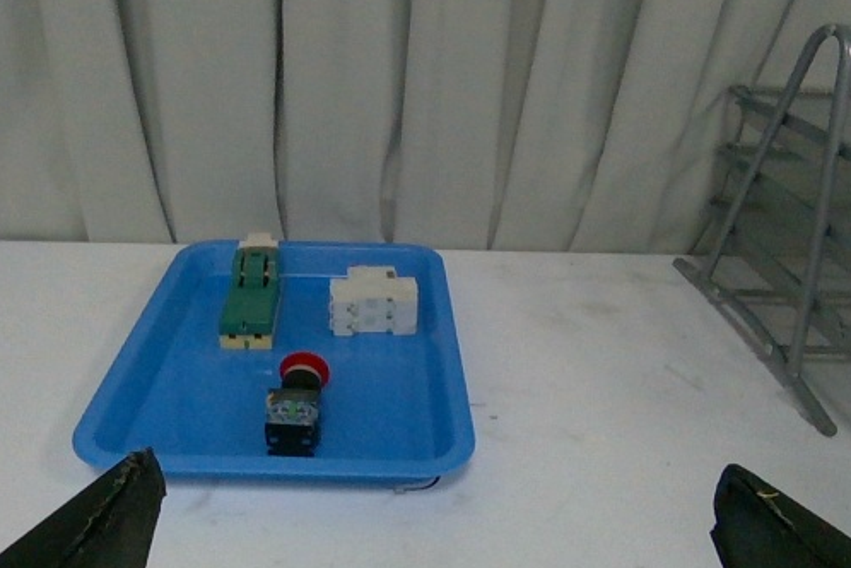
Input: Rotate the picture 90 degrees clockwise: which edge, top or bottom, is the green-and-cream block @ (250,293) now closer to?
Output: top
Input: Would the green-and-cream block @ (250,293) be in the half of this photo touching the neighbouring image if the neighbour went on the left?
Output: yes
